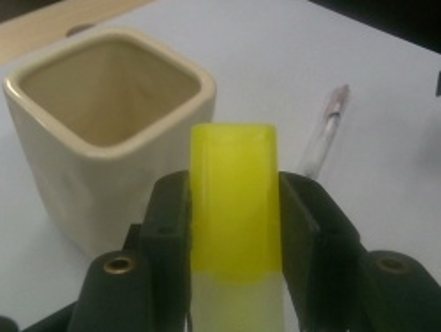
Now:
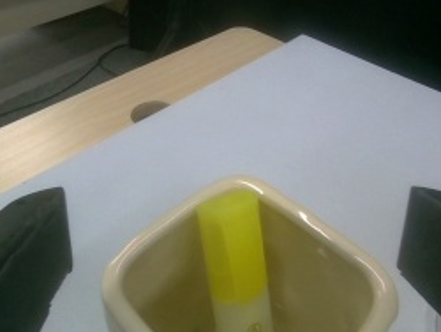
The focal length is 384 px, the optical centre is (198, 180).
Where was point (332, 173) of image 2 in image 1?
[237, 75]
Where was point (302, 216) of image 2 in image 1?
[159, 48]
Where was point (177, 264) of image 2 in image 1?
[71, 92]
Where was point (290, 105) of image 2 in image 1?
[208, 24]
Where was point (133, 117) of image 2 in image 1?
[67, 35]
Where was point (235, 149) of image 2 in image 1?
hidden
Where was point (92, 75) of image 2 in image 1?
hidden
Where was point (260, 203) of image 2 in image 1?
[132, 45]
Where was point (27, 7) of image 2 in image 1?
out of view
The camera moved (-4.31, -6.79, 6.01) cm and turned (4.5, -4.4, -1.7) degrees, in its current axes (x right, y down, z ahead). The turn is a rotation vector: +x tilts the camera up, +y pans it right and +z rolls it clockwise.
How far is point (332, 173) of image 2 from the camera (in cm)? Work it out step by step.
Match in image 1: (237, 75)
Lens distortion: small
With the camera's turn undone = (237, 75) rotated by (-4.5, 4.4, 1.7) degrees = (269, 107)
Shift in y = 107 − 173 = -66 px
Pixels from centre = 107 − 180 = -73 px
Depth = (focal length × move down − pixels from centre × move ahead) ÷ shift = (384 × (-6.79) − (-73) × 6.01) ÷ (-66) = (-2607.36 − (-438.73)) ÷ (-66) = -2168.63 ÷ (-66) = 32.9 cm
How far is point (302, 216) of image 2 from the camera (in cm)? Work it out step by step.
Match in image 1: (159, 48)
Lens distortion: small
With the camera's turn undone = (159, 48) rotated by (-4.5, 4.4, 1.7) degrees = (193, 81)
Shift in y = 81 − 216 = -135 px
Pixels from centre = 81 − 180 = -99 px
Depth = (focal length × move down − pixels from centre × move ahead) ÷ shift = (384 × (-6.79) − (-99) × 6.01) ÷ (-135) = (-2607.36 − (-594.99)) ÷ (-135) = -2012.37 ÷ (-135) = 14.9 cm
